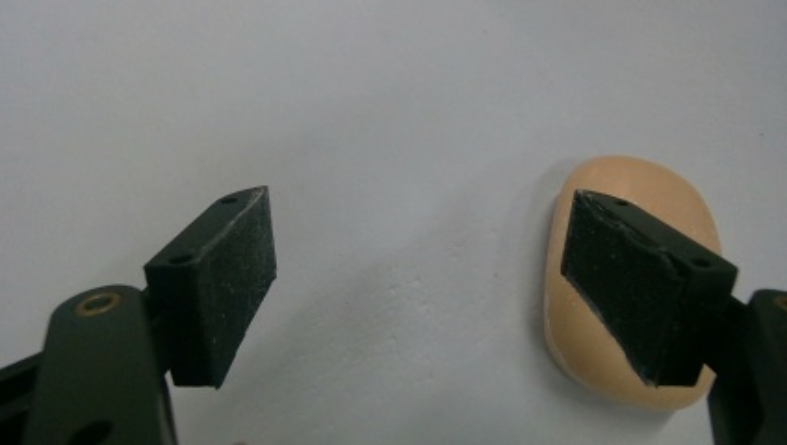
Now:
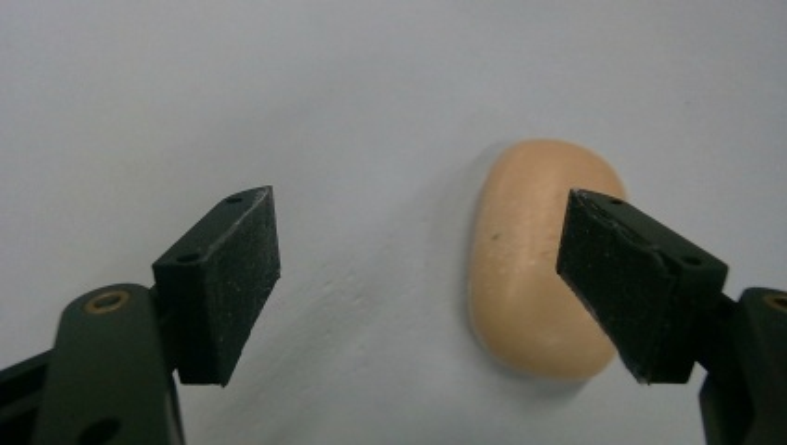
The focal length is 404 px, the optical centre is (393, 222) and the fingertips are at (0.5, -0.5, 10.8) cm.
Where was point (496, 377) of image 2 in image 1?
[577, 399]
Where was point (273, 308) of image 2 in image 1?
[336, 308]
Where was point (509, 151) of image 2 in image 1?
[581, 166]
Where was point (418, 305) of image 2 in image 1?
[487, 316]
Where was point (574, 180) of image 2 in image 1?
[644, 195]
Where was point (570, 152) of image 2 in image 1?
[645, 169]
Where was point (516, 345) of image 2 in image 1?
[603, 364]
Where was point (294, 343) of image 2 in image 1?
[355, 347]
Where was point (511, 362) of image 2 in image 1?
[595, 383]
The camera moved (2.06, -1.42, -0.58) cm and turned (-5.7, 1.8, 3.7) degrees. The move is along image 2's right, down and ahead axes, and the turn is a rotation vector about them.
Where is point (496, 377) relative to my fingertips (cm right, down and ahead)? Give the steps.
Same point in image 1: (577, 399)
Lens distortion: small
With the camera's turn undone = (577, 399) rotated by (5.7, -1.8, -3.7) degrees = (565, 340)
Parallax in x = 565 − 496 = 69 px
Pixels from centre = 565 − 393 = 172 px
Depth = (focal length × move right − pixels from centre × move ahead) / parallax = (404 × 2.06 − 172 × (-0.58)) / 69 = (832.24 − (-99.76)) / 69 = 932 / 69 = 13.5 cm
Right of the camera = (x − centre x) × depth / focal length = (496 − 393) × 13.5 / 404 = 3.4 cm
Down from the camera = (y − centre y) × depth / focal length = (377 − 222) × 13.5 / 404 = 5.2 cm
Offset = (right, down, depth) − fingertips = (3.4, 5.2, 13.5) − (0.5, -0.5, 10.8) = (2.9, 5.7, 2.7) cm
Between the fingers? no
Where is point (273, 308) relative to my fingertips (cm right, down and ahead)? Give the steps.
Same point in image 1: (336, 308)
Lens distortion: small
With the camera's turn undone = (336, 308) rotated by (5.7, -1.8, -3.7) degrees = (328, 271)
Parallax in x = 328 − 273 = 55 px
Pixels from centre = 328 − 393 = -65 px
Depth = (focal length × move right − pixels from centre × move ahead) / parallax = (404 × 2.06 − (-65) × (-0.58)) / 55 = (832.24 − 37.7) / 55 = 794.54 / 55 = 14.4 cm
Right of the camera = (x − centre x) × depth / focal length = (273 − 393) × 14.4 / 404 = -4.3 cm
Down from the camera = (y − centre y) × depth / focal length = (308 − 222) × 14.4 / 404 = 3.1 cm
Offset = (right, down, depth) − fingertips = (-4.3, 3.1, 14.4) − (0.5, -0.5, 10.8) = (-4.8, 3.6, 3.6) cm
Between the fingers? no
